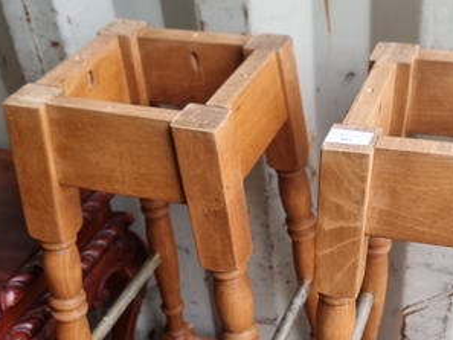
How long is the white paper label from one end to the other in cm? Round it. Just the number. 5
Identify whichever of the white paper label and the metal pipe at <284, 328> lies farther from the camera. metal pipe
